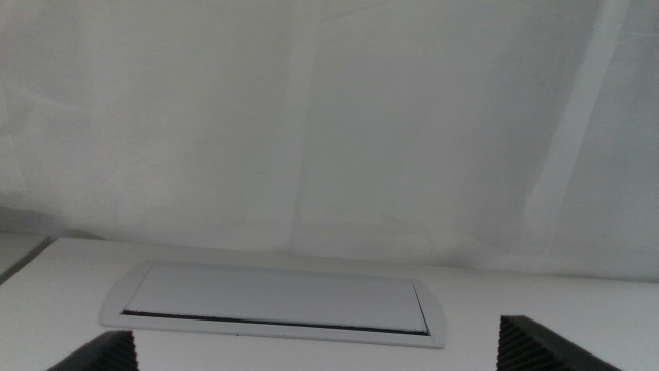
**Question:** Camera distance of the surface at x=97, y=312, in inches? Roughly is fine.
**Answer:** Depth: 17 inches.

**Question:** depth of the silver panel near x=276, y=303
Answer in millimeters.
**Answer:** I'd say 479 millimeters.

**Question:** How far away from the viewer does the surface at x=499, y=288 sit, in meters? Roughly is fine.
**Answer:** 0.56 meters, roughly.

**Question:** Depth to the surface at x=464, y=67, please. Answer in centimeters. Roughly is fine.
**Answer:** Roughly 50 centimeters from the viewpoint.

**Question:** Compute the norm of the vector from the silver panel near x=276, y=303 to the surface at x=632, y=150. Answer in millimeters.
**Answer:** Close to 440 millimeters.

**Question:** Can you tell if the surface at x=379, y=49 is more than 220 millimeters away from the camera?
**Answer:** Yes

